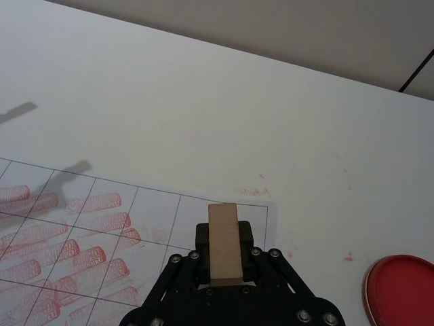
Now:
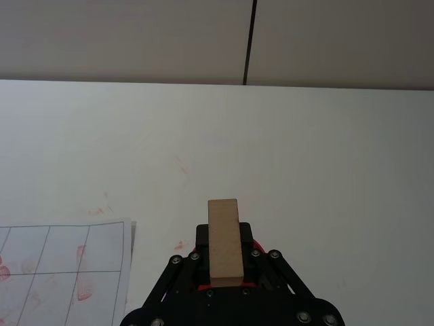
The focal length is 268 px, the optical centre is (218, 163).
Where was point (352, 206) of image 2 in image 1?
out of view
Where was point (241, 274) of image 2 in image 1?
on the gripper
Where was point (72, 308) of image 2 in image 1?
hidden
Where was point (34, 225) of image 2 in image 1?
[167, 189]
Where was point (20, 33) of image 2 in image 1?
out of view
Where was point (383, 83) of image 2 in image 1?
out of view
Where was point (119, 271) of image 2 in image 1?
hidden
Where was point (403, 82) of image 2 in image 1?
out of view
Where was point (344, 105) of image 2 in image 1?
out of view
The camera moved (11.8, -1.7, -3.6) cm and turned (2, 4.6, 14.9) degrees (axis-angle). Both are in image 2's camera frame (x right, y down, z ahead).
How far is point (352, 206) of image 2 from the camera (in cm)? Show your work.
In image 1: out of view, so can't triangulate
Depth by eye: about 26.6 cm
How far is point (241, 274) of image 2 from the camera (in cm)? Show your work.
In image 1: it moves with the camera, so can't triangulate
Depth by eye: about 13.6 cm
